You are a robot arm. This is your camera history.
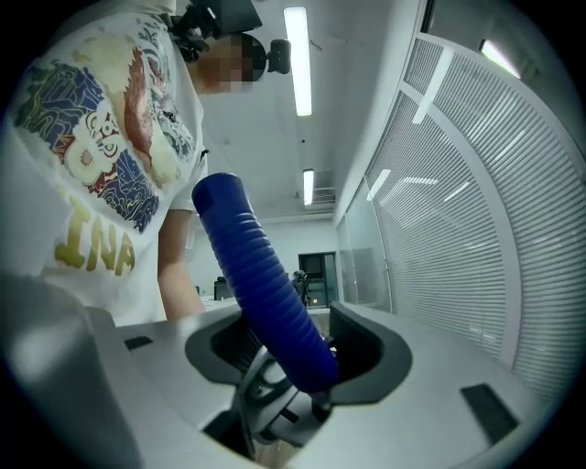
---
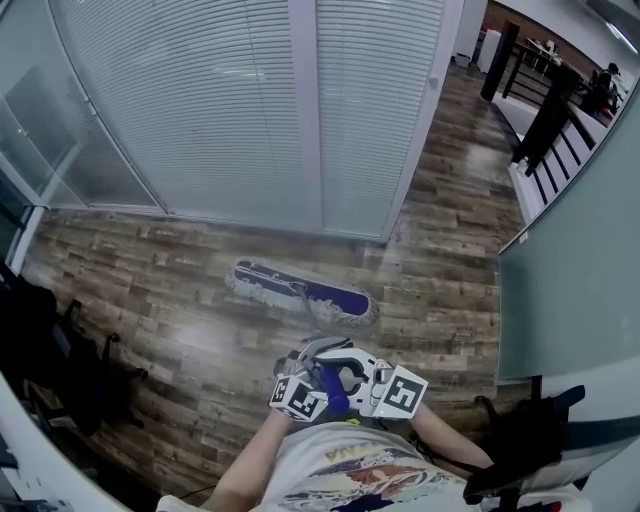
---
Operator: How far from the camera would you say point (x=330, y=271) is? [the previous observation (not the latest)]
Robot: Approx. 4.47 m
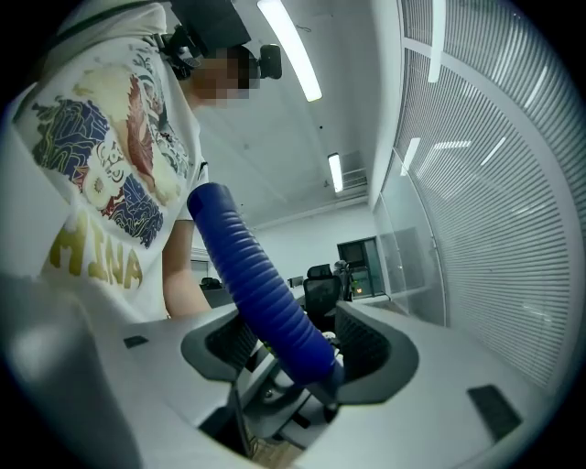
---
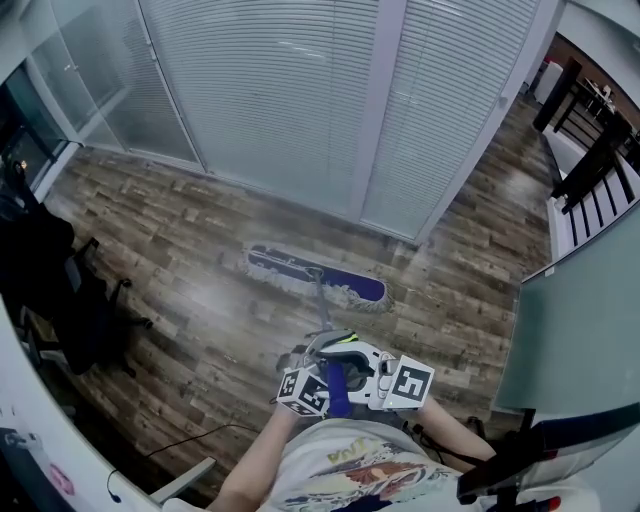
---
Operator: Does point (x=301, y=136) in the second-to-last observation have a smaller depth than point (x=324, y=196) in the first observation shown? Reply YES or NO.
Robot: YES
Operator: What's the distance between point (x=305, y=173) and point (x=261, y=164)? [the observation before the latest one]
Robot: Approx. 1.28 m
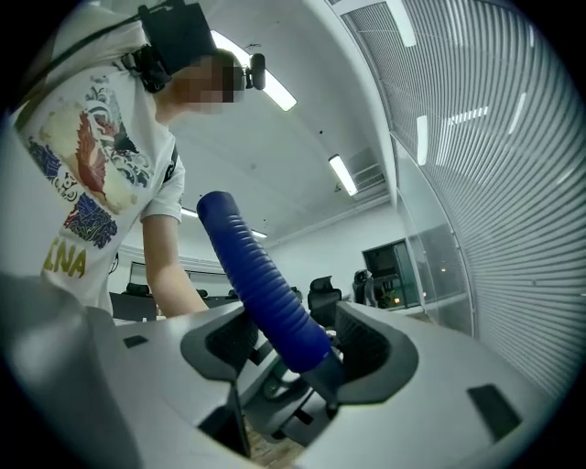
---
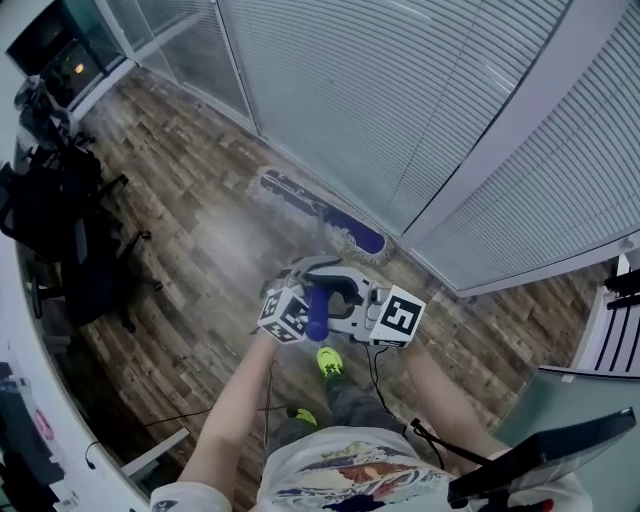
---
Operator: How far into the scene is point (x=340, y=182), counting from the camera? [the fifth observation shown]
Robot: Approx. 3.04 m
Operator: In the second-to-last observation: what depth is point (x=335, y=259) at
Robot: Approx. 4.26 m
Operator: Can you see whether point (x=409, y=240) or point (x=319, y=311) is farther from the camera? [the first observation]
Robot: Point (x=319, y=311)
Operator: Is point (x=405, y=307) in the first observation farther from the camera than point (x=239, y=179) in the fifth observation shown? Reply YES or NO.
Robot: NO
